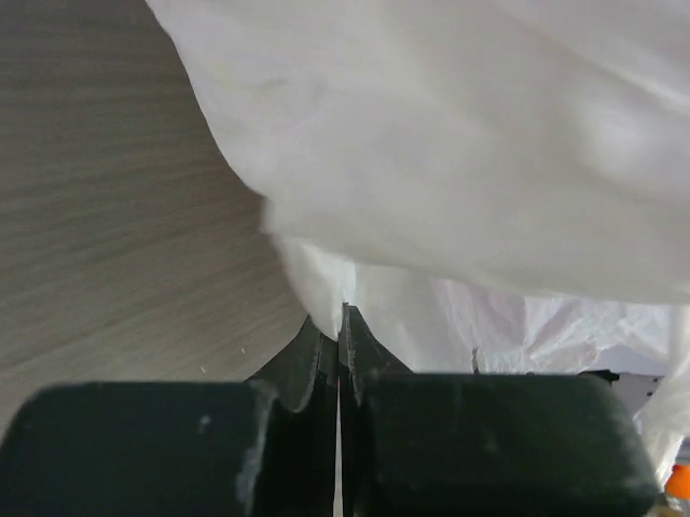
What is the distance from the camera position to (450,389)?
34 mm

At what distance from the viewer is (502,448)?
3.1 centimetres

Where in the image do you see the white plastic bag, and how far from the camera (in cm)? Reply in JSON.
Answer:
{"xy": [484, 129], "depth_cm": 21.5}

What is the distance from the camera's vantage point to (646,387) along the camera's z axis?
17.64 inches

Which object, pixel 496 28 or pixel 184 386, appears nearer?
pixel 184 386

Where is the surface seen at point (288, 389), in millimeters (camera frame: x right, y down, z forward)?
(-10, 22, 74)

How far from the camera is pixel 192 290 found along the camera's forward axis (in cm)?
30.4

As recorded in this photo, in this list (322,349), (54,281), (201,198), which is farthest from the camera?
(201,198)

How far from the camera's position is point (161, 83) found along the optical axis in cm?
32.1

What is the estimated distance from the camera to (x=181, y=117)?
32.7 centimetres

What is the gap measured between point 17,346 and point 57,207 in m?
0.084

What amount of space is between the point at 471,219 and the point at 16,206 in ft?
0.840

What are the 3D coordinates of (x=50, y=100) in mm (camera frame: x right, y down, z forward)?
(-187, -101, 264)

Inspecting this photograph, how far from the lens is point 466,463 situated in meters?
0.030

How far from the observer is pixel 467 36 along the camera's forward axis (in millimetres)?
202

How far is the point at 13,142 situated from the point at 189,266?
125 millimetres

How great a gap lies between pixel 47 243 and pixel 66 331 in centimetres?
5.3

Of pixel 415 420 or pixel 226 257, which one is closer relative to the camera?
pixel 415 420
